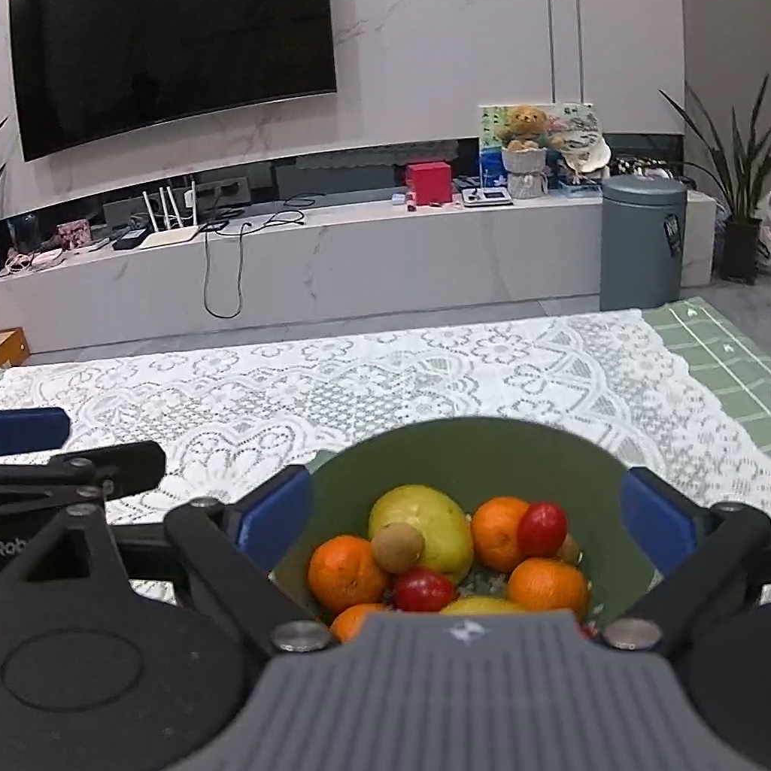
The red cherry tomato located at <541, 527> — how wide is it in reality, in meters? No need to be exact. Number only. 0.03
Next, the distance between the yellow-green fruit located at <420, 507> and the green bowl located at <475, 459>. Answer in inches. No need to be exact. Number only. 2
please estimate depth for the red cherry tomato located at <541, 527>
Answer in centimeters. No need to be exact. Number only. 30
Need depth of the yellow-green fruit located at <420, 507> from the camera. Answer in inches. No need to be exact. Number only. 12
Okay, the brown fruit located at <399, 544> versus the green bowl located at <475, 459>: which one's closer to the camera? brown fruit
